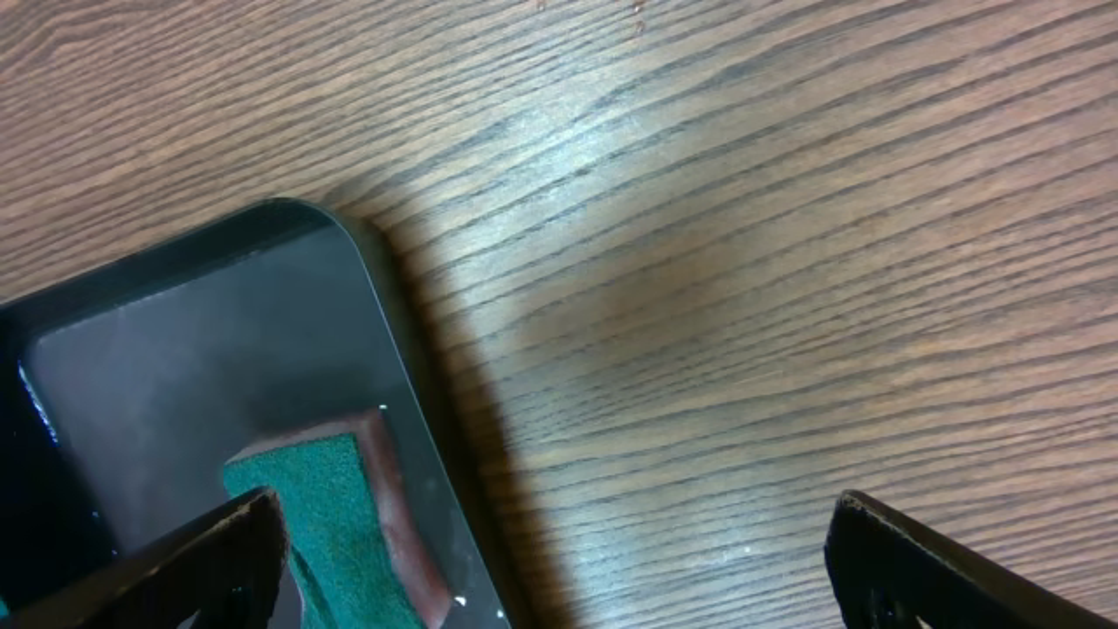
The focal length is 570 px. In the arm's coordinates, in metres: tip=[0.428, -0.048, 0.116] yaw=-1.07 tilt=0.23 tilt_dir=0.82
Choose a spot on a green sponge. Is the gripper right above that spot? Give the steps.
Green sponge: at (355, 596)
Going straight down, the gripper lands at: (579, 339)
Gap right in the image ≈ -0.081 m
Gap up in the image ≈ -0.094 m
Image right, in the arm's axes = (cos(yaw), sin(yaw)) = (cos(-1.07), sin(-1.07)) = (0.480, -0.877)
Image up, in the arm's axes = (-sin(yaw), cos(yaw)) = (0.877, 0.480)
Move = gap right × image right + gap up × image up = -0.081 × (0.480, -0.877) + (-0.094) × (0.877, 0.480) = (-0.121, 0.026) m
New position = tip + move = (0.428, -0.048) + (-0.121, 0.026) = (0.307, -0.022) m
Length of the move = √((-0.121)² + 0.026²) = 0.124 m
Lined up (within 0.02 m)? 0.124 ≥ 0.02, so no
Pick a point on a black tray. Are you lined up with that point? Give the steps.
Black tray: at (234, 338)
Going straight down, the gripper lands at: (579, 339)
Gap right in the image ≈ -0.137 m
Gap up in the image ≈ -0.003 m
Image right, in the arm's axes = (cos(yaw), sin(yaw)) = (cos(-1.07), sin(-1.07)) = (0.480, -0.877)
Image up, in the arm's axes = (-sin(yaw), cos(yaw)) = (0.877, 0.480)
Move = gap right × image right + gap up × image up = -0.137 × (0.480, -0.877) + (-0.003) × (0.877, 0.480) = (-0.068, 0.119) m
New position = tip + move = (0.428, -0.048) + (-0.068, 0.119) = (0.360, 0.071) m
Length of the move = √((-0.068)² + 0.119²) = 0.137 m
Lined up (within 0.02 m)? 0.137 ≥ 0.02, so no
